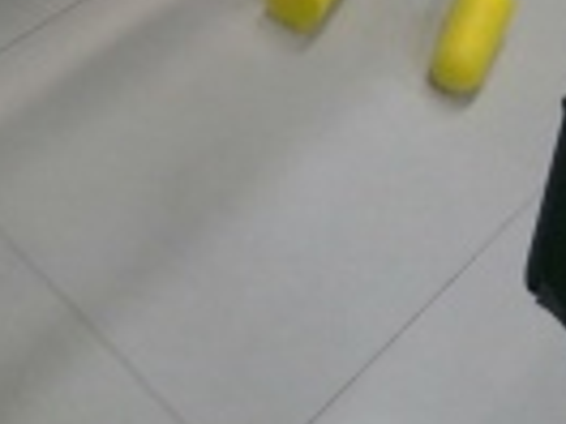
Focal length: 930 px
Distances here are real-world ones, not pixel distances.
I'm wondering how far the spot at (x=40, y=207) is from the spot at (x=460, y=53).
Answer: around 90 mm
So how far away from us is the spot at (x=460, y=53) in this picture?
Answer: around 197 mm
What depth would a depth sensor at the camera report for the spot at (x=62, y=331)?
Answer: around 151 mm
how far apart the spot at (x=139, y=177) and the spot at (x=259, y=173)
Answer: around 23 mm
